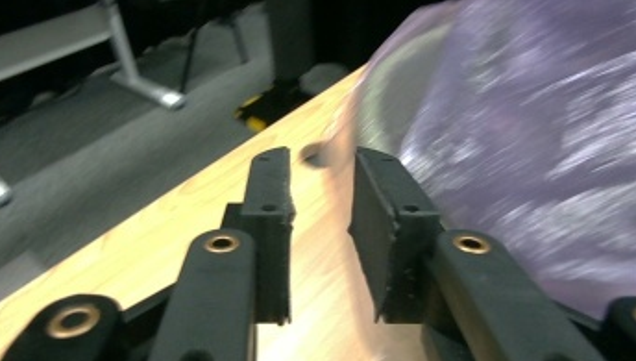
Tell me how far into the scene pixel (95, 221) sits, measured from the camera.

approximately 1.25 m

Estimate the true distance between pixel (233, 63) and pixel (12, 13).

approximately 0.97 m

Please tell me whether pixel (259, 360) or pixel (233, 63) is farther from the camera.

pixel (233, 63)

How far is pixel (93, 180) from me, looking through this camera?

approximately 1.39 m

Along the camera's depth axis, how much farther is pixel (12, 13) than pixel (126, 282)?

approximately 1.21 m

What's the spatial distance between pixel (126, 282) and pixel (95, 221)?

approximately 1.09 m

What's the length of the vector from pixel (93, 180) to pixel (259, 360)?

approximately 1.37 m

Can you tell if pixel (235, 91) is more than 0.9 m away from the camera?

yep

